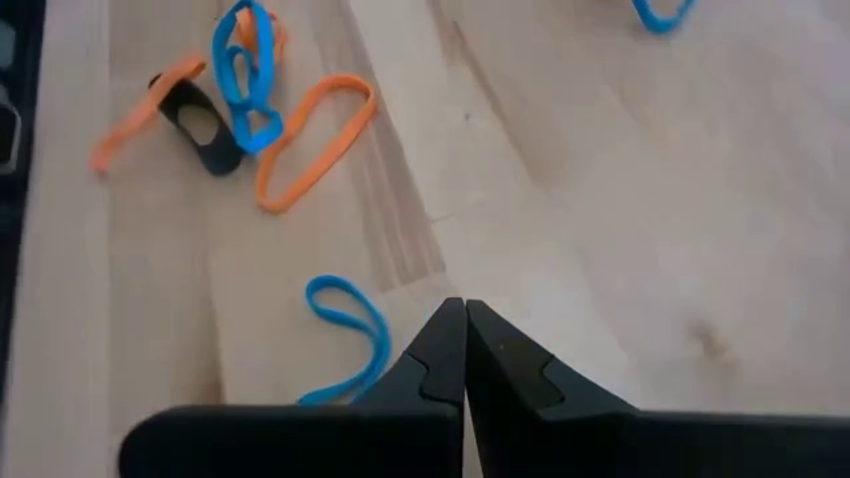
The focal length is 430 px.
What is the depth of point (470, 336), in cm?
8.4
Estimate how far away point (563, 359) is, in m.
0.146
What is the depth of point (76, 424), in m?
0.163
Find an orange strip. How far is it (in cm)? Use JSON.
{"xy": [335, 81], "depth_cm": 20.7}
